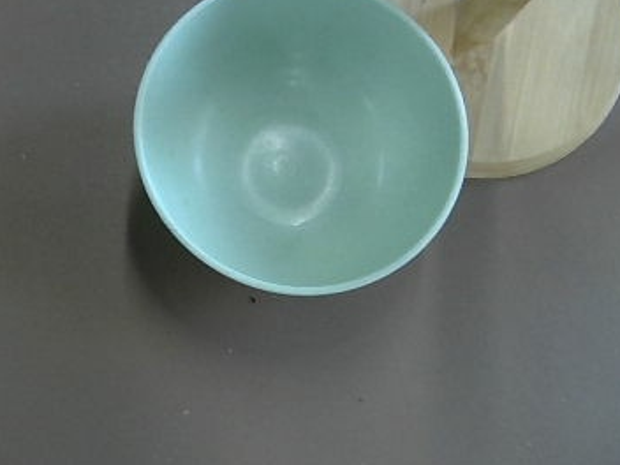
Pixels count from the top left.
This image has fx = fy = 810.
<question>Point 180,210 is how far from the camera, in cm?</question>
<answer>33.8 cm</answer>
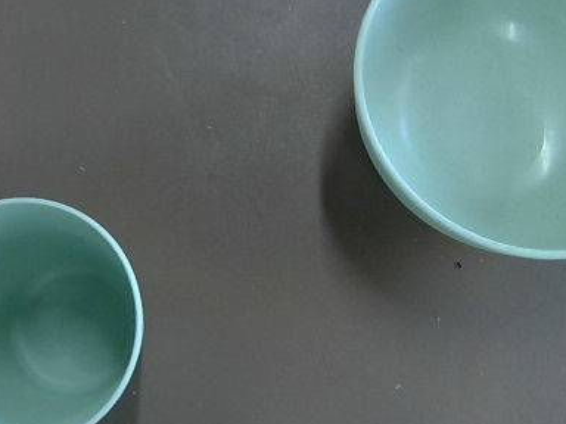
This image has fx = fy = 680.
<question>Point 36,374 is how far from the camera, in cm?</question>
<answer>27.9 cm</answer>
